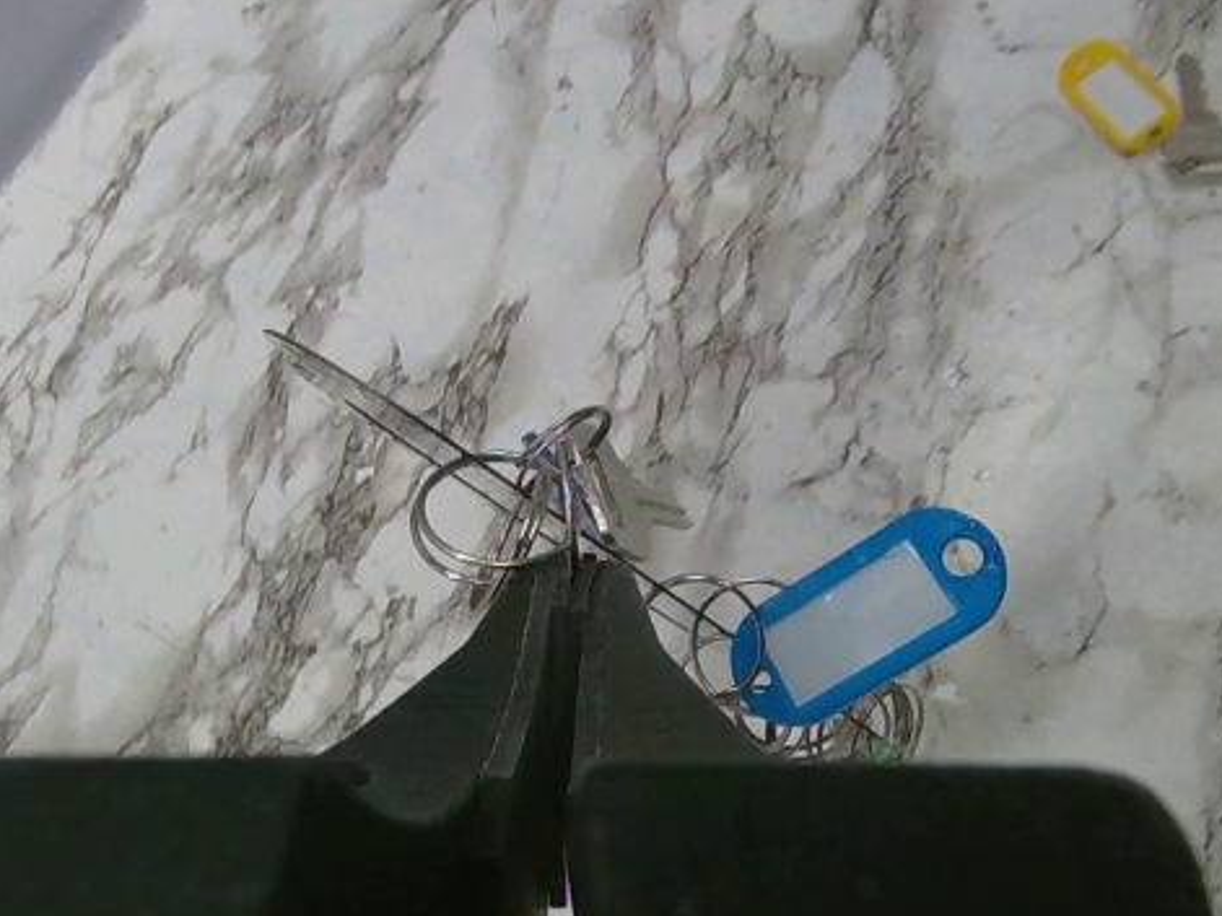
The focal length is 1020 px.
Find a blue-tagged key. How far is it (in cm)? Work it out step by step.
Position in the image: (917, 587)
Edge pixels: (744, 692), (994, 539)
Size in the image = √((994 - 744)² + (692 - 539)²) = 293 px
Physical size ≈ 4.7 cm
Depth = focal length × physical size / size in the image = 1020 × 4.7 / 293 = 16.4 cm
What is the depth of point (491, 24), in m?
0.46
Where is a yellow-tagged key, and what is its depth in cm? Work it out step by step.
Position in the image: (1109, 84)
Edge pixels: (1092, 123), (1145, 70)
Size in the image = √((1145 - 1092)² + (123 - 70)²) = 75 px
Physical size ≈ 2.5 cm
Depth = focal length × physical size / size in the image = 1020 × 2.5 / 75 = 34.0 cm
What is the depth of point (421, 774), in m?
0.07
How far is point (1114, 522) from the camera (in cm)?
29.7
